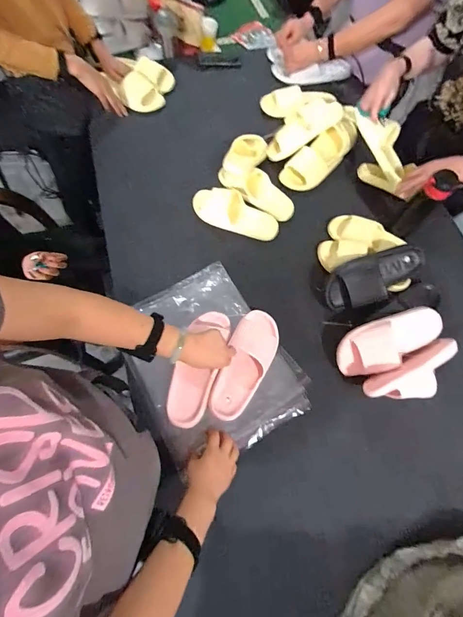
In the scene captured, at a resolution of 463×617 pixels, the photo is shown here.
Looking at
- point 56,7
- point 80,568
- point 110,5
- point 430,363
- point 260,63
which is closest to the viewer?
point 80,568

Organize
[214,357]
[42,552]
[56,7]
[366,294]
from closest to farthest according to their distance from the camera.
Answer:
[42,552] → [214,357] → [366,294] → [56,7]

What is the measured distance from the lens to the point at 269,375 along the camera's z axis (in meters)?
0.73

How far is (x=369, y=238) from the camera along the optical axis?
88.2cm

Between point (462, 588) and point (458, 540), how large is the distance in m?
0.08

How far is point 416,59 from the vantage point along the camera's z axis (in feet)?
3.02

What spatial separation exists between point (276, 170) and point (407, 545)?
38.93 inches

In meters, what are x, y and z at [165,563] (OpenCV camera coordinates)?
(-0.088, 0.339, 0.420)

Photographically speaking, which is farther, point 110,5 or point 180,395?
point 110,5

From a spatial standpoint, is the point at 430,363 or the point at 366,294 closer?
the point at 430,363

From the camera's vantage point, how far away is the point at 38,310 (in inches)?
14.98

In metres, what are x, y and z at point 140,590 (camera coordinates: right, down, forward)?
(-0.112, 0.348, 0.391)

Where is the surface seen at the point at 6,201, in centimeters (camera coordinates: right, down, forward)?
(-81.5, -38.7, 114.3)

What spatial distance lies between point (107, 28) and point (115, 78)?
415mm

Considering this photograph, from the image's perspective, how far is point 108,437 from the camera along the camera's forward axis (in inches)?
14.75

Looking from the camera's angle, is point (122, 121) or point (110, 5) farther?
point (110, 5)

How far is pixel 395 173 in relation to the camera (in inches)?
37.13

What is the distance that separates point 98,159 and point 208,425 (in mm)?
1061

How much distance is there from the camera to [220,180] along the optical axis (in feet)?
3.15

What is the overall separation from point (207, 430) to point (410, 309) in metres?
0.53

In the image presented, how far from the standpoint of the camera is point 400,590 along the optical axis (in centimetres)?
54.2

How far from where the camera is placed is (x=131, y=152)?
1183 mm

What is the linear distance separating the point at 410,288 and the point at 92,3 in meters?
1.74
